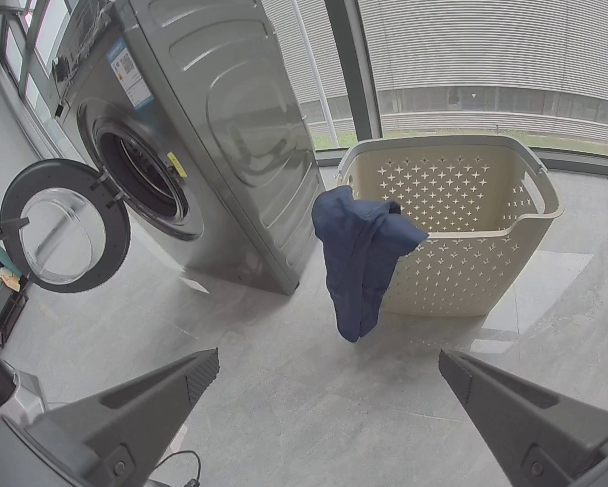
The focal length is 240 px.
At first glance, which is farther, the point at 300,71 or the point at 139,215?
the point at 300,71

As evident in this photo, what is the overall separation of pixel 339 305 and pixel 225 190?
31.1cm

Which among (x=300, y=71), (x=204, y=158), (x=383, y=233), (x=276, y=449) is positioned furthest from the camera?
(x=300, y=71)

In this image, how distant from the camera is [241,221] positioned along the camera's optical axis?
19.21 inches

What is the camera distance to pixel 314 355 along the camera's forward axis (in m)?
0.575

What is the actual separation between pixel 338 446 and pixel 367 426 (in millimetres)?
77

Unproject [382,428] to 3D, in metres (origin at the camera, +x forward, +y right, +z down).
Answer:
(0.413, 0.158, 0.395)

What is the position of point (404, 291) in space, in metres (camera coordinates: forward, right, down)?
(0.475, 0.211, 0.103)

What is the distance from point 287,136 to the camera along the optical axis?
58.3 centimetres

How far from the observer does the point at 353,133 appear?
3.234 ft

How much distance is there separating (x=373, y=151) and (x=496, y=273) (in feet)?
1.171

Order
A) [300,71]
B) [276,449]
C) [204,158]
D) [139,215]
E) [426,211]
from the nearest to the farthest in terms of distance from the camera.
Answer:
[204,158]
[276,449]
[426,211]
[139,215]
[300,71]

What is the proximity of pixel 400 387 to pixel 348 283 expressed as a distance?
0.986ft

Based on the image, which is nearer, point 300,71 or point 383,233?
point 383,233

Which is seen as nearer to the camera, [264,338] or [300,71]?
[264,338]

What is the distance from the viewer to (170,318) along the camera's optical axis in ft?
2.693

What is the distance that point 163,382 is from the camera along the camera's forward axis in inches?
2.71

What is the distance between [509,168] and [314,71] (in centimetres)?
79.8

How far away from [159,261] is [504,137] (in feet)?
4.546

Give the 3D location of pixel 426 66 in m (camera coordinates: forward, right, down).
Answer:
(0.659, 0.435, -0.639)

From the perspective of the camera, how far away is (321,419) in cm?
46.7

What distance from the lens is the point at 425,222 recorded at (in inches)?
23.76

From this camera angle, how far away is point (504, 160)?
380 millimetres
